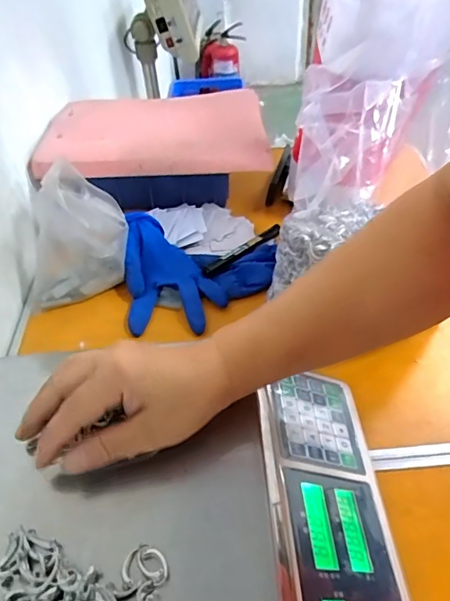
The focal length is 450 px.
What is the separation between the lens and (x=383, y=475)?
1.269ft

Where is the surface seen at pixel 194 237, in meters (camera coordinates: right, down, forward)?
(-0.041, -0.085, 0.619)

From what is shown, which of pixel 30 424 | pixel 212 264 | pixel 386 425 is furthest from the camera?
pixel 212 264

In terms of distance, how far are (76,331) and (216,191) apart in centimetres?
28.3

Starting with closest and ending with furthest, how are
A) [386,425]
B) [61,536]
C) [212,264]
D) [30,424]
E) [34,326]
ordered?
[61,536], [30,424], [386,425], [34,326], [212,264]

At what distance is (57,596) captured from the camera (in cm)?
22.9

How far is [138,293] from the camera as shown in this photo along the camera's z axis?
55.8cm

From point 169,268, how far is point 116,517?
348mm

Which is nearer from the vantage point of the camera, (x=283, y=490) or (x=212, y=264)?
(x=283, y=490)

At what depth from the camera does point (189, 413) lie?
0.920ft

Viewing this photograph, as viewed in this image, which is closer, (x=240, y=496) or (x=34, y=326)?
(x=240, y=496)

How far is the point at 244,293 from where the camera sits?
22.20 inches

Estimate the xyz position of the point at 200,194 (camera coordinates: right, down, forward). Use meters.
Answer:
(-0.035, -0.153, 0.665)

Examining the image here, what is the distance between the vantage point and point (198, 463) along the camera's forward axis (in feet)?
0.980

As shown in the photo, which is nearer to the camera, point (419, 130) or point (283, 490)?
point (283, 490)

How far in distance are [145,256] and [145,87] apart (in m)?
0.916

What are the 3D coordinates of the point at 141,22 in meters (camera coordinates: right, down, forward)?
(-0.193, -0.642, 1.091)

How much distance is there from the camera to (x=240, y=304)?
1.818ft

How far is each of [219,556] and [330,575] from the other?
7.8 centimetres

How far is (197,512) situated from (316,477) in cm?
9.8

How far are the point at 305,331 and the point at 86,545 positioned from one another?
0.184 meters

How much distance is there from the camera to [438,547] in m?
0.349

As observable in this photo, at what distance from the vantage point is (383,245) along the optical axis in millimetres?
279
